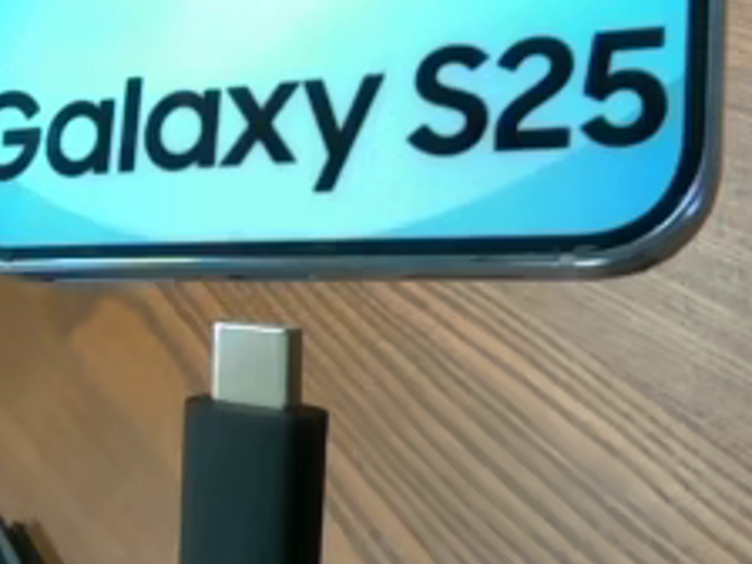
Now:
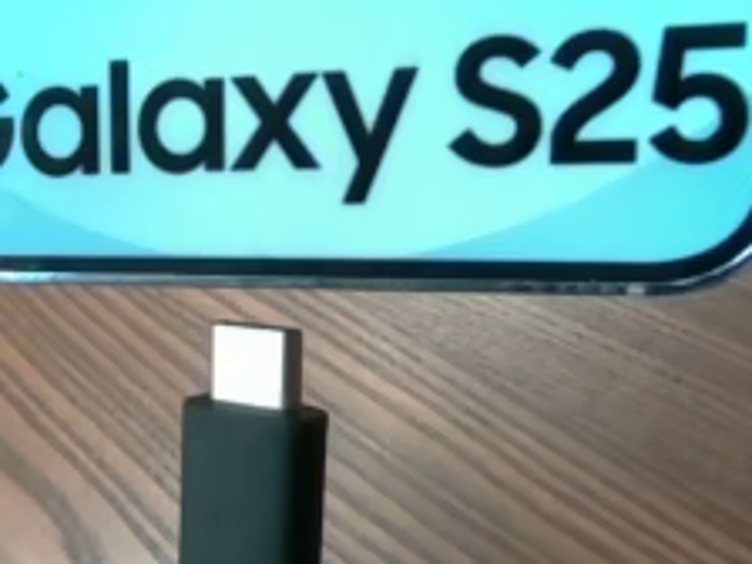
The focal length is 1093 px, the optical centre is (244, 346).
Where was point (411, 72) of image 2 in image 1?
moved
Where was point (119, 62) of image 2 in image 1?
moved
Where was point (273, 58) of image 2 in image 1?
moved
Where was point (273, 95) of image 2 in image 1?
moved
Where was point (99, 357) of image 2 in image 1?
[321, 358]
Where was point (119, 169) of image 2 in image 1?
moved
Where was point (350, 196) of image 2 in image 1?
moved
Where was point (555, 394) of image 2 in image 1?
[731, 427]
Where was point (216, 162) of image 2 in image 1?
moved
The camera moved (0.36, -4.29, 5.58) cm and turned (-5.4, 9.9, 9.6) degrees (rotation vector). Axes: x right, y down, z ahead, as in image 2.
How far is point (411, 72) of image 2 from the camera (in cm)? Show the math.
In image 1: it moved, so can't triangulate
Depth by eye ≈ 7.5 cm
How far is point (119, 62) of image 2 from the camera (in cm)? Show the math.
In image 1: it moved, so can't triangulate
Depth by eye ≈ 8.3 cm
